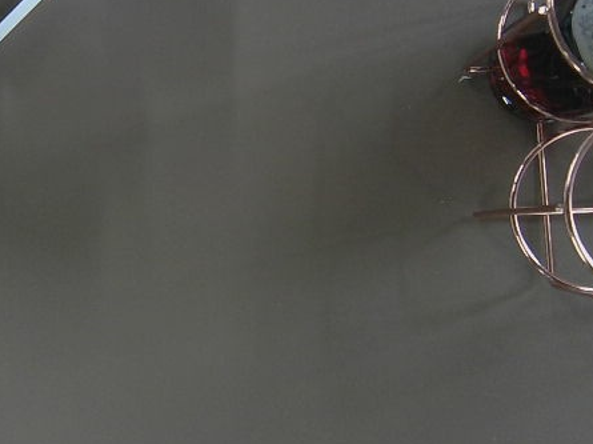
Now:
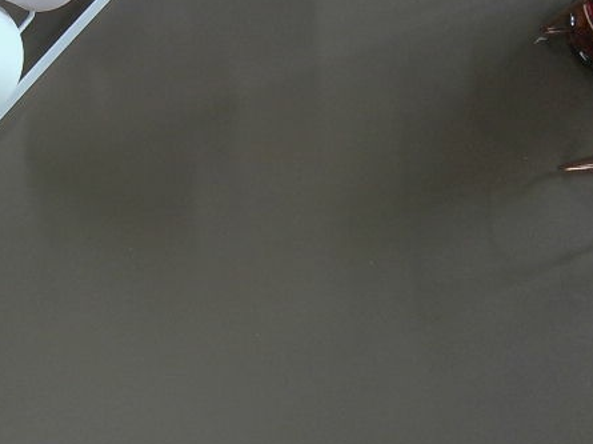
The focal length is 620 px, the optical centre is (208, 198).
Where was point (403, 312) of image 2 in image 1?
[309, 357]
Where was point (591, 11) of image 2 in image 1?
[505, 57]
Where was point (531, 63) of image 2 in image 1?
[453, 102]
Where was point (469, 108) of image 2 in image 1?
[387, 148]
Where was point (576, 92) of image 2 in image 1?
[498, 135]
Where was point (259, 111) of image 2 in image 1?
[171, 142]
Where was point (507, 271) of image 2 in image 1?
[417, 318]
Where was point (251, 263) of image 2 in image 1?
[156, 299]
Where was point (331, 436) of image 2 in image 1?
out of view
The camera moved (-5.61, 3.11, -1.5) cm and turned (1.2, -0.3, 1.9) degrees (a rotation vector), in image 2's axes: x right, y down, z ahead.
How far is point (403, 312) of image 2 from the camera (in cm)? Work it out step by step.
In image 1: (309, 357)
Lens distortion: small
With the camera's turn undone = (309, 357) rotated by (-1.2, 0.3, -1.9) degrees = (318, 368)
Shift in x = 318 - 403 = -85 px
Pixels from centre = 318 - 208 = 110 px
Depth = (focal length × move right - pixels from centre × move ahead) / shift = (620 × (-5.61) - 110 × (-1.5)) / (-85) = (-3478.2 - (-165)) / (-85) = -3313.2 / (-85) = 39.0 cm
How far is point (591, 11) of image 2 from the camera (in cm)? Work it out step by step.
In image 1: (505, 57)
Lens distortion: small
With the camera's turn undone = (505, 57) rotated by (-1.2, 0.3, -1.9) degrees = (503, 60)
Shift in x = 503 - 591 = -88 px
Pixels from centre = 503 - 208 = 295 px
Depth = (focal length × move right - pixels from centre × move ahead) / shift = (620 × (-5.61) - 295 × (-1.5)) / (-88) = (-3478.2 - (-442.5)) / (-88) = -3035.7 / (-88) = 34.5 cm
